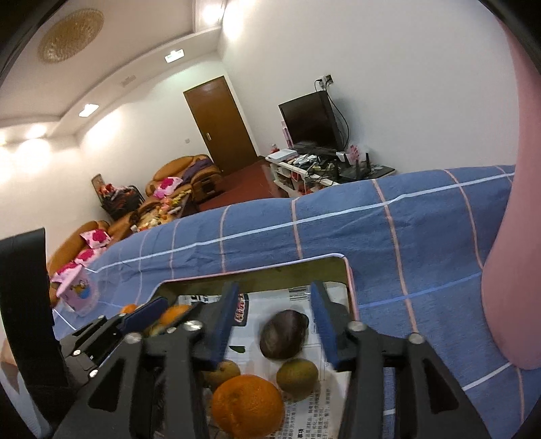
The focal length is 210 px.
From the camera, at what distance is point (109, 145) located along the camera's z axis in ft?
9.926

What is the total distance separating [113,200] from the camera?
10.089 feet

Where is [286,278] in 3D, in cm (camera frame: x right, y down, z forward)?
(1.2, 4.1, 17.9)

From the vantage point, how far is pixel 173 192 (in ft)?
9.706

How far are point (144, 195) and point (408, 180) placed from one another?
458.0 centimetres

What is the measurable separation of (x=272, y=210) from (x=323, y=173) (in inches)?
45.77

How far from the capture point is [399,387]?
0.045 metres

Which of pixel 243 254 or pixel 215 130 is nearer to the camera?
pixel 243 254

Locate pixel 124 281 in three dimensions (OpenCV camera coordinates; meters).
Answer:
(-0.281, 0.093, 0.312)

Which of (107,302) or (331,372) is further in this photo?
(107,302)

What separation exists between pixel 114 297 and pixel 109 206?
405.5 centimetres

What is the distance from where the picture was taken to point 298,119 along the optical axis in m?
1.571

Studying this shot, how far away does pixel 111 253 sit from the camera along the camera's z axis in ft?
1.189

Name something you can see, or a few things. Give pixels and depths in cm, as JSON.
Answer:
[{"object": "dark passion fruit", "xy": [283, 335], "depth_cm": 13.5}]

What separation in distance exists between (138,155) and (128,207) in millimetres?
1106

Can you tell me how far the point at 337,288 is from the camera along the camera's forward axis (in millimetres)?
169

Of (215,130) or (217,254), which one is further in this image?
(215,130)

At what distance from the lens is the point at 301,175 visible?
1.570 m
